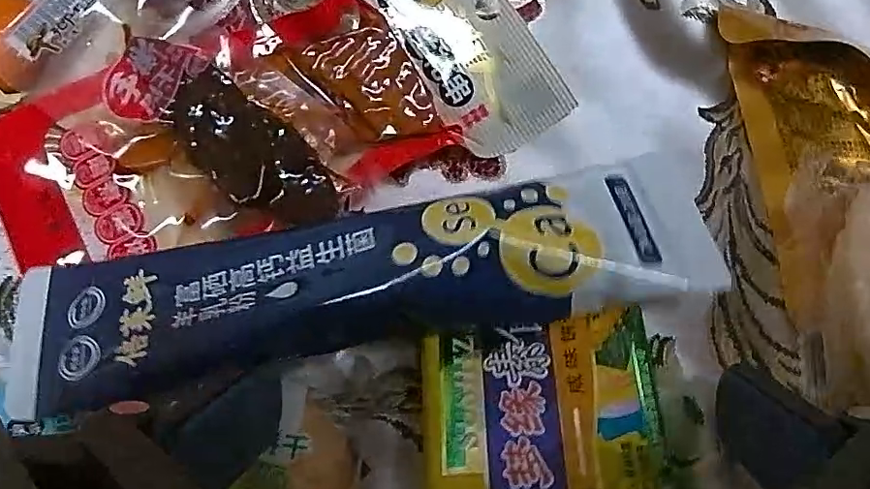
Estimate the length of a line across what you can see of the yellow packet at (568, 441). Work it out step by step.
Actual size ≈ 4.9 cm
Edges: (425, 440), (661, 442)
Size in pixels = √((661 − 425)² + (442 − 440)²) = 236 px
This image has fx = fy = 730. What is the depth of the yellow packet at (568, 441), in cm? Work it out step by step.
Distance = focal length × actual size / size in pixels = 730 × 4.9 / 236 = 15.2 cm
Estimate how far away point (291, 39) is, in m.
0.202
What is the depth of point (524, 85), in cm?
21.3
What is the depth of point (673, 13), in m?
0.213
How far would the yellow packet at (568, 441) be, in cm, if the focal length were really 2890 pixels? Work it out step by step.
Distance = focal length × actual size / size in pixels = 2890 × 4.9 / 236 = 60.0 cm
